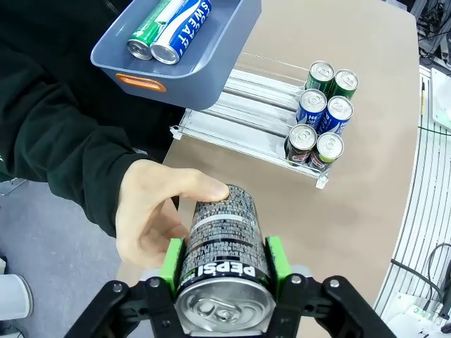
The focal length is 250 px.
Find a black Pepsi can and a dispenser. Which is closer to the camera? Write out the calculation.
Black Pepsi can: pixel (222, 236), depth ≈ 13.5 cm
Dispenser: pixel (243, 113), depth ≈ 60.7 cm
Compare the depths: 13.5 < 60.7
Closer: black Pepsi can
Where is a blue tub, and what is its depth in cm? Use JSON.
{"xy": [177, 67], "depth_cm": 36.5}
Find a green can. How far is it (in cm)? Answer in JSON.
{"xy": [149, 29], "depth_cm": 34.3}
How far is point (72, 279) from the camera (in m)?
1.462
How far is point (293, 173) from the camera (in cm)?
55.8
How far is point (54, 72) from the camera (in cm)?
34.9
